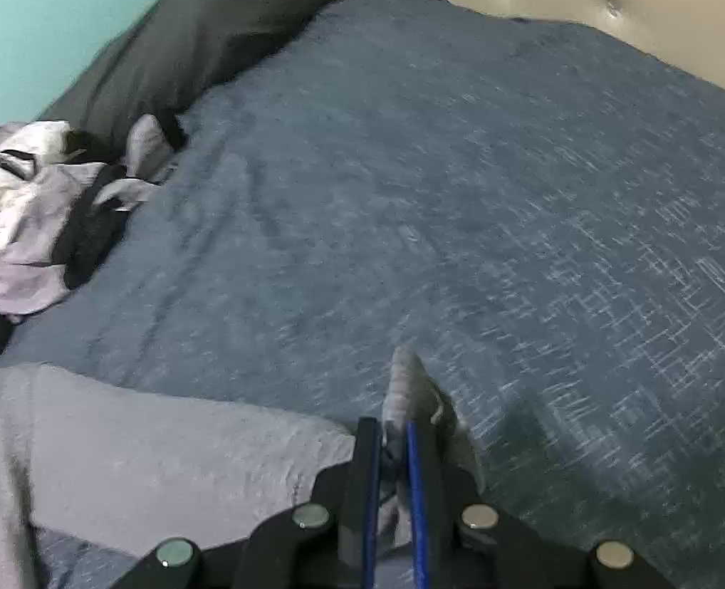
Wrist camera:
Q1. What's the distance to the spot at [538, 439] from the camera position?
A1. It's 18.9 centimeters away.

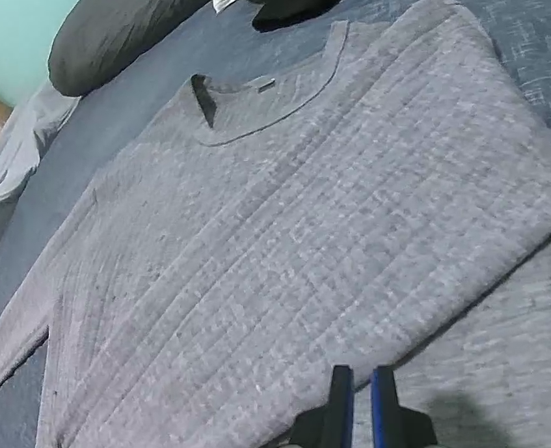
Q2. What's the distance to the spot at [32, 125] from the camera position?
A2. It's 109.2 centimeters away.

